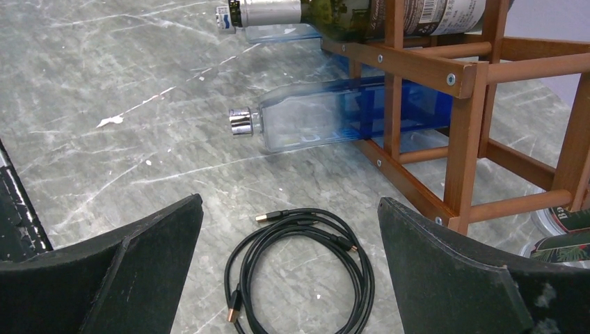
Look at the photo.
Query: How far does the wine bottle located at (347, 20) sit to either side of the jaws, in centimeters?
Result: 5.0 cm to the right
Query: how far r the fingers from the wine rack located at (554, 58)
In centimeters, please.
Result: around 20.1 cm
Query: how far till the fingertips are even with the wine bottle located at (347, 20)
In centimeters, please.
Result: around 21.3 cm
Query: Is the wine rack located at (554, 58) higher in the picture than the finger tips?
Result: yes
